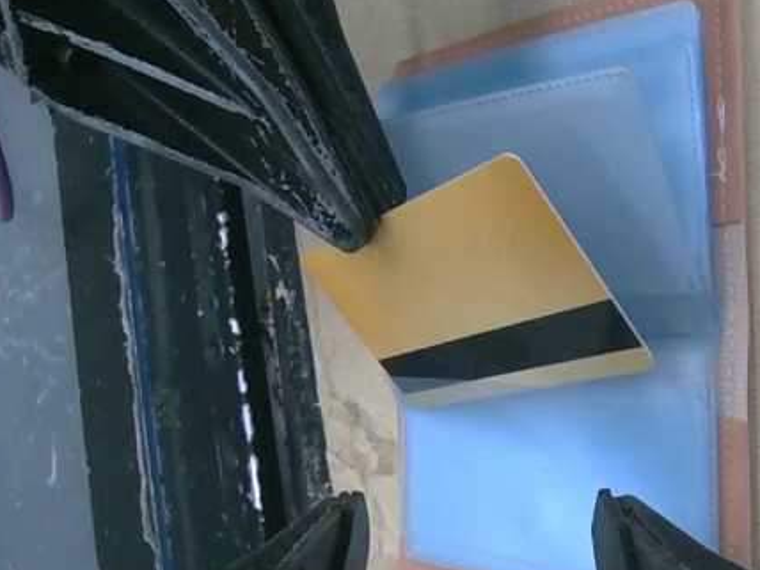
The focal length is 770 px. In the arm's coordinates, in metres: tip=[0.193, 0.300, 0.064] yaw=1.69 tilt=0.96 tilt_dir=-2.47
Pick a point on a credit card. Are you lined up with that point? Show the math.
Credit card: pixel (478, 286)
Where the gripper would land if it went straight down: (612, 491)
Error right in the image ~ -0.011 m
Error up in the image ~ 0.049 m
Image right, in the arm's axes = (cos(yaw), sin(yaw)) = (cos(1.69), sin(1.69)) = (-0.119, 0.993)
Image up, in the arm's axes = (-sin(yaw), cos(yaw)) = (-0.993, -0.119)
Move = error right * image right + error up * image up = -0.011 * (-0.119, 0.993) + 0.049 * (-0.993, -0.119) = (-0.047, -0.017) m
Goal = tip + move = (0.193, 0.300) + (-0.047, -0.017) = (0.146, 0.283) m
Length of the move = sqrt((-0.047)**2 + (-0.017)**2) = 0.050 m
Lined up (within 0.02 m)? 0.050 >= 0.02, so no
